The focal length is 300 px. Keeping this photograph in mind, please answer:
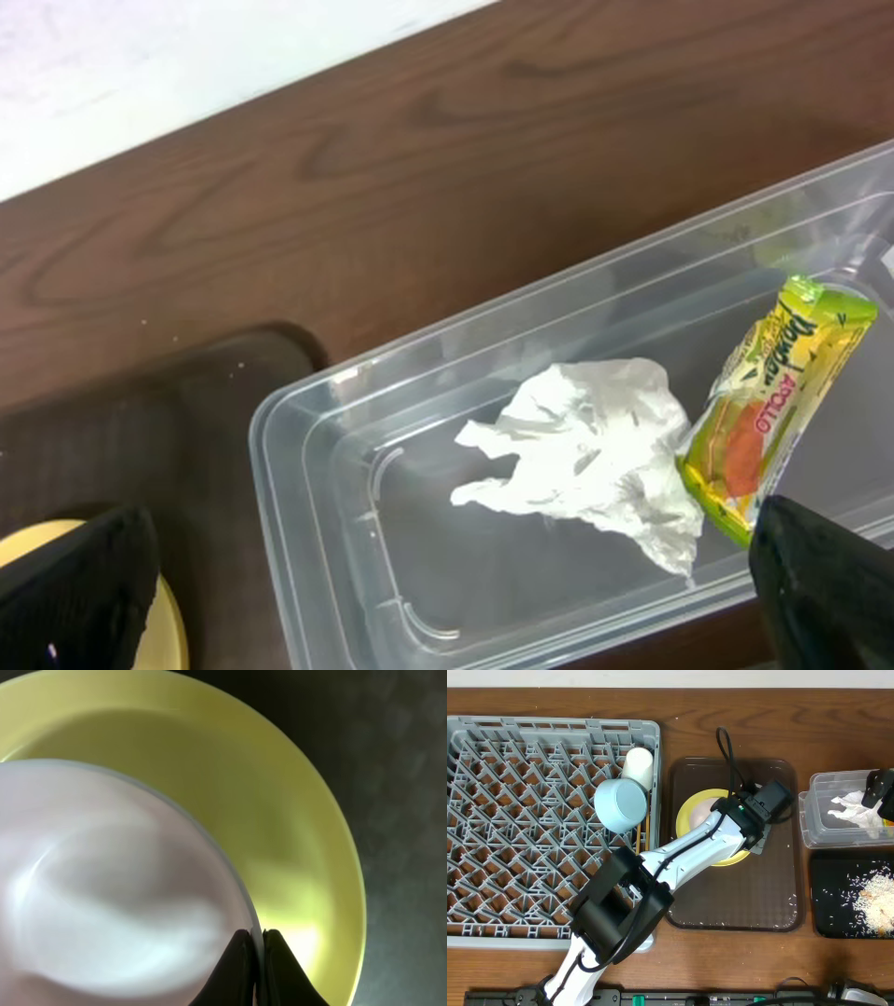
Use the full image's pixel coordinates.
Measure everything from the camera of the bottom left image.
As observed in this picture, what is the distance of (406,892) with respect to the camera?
12.2cm

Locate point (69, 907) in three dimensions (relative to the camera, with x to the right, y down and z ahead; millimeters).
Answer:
(-64, 29, 133)

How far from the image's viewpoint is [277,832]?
12.4 centimetres

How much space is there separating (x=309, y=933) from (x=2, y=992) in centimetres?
12.7

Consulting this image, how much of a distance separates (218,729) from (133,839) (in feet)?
0.184

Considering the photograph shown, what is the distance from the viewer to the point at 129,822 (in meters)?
0.123

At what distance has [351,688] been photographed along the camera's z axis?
11.8 centimetres

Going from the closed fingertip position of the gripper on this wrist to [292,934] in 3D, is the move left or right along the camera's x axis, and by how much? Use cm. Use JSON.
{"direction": "right", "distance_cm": 2.1}

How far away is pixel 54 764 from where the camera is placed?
0.107m

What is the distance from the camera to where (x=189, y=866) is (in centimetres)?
12.3

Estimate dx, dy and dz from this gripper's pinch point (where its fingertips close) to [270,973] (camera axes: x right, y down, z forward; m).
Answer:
(0.001, -0.005, -0.031)

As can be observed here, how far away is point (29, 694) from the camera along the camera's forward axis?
12.8cm

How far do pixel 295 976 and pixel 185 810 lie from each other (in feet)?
0.245

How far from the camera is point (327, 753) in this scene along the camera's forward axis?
0.121 m

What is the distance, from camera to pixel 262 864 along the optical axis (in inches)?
4.96

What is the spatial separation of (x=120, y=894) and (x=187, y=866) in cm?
3.1

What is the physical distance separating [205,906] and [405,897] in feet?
0.278

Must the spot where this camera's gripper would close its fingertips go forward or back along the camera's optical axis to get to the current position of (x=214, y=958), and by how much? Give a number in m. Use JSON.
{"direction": "forward", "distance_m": 0.031}

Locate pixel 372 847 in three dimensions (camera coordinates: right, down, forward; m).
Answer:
(0.063, 0.004, 0.122)

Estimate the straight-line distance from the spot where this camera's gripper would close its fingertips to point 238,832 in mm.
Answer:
48

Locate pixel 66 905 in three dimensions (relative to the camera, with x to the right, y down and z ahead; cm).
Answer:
(-6.5, 2.8, 13.3)
